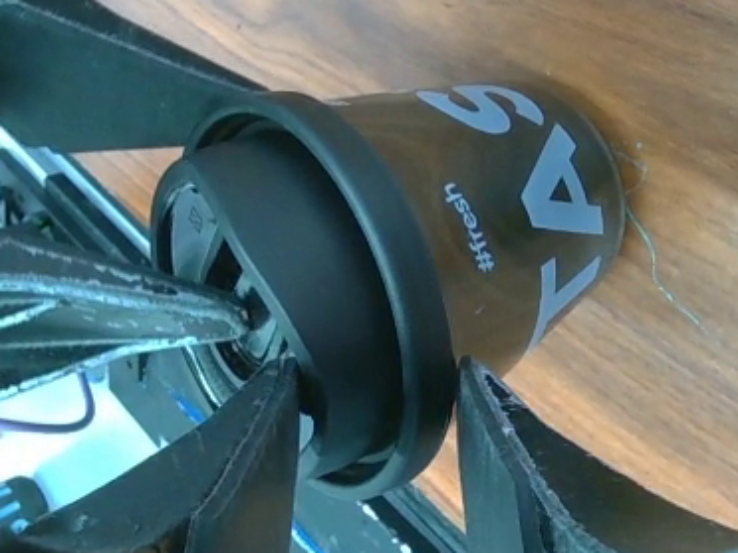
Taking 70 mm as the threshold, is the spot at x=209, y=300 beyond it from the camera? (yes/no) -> yes
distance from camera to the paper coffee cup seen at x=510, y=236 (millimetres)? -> approximately 161 mm
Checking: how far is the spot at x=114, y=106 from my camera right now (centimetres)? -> approximately 18.2 cm
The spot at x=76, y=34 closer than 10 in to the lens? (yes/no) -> yes
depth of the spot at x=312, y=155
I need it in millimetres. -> approximately 147 mm
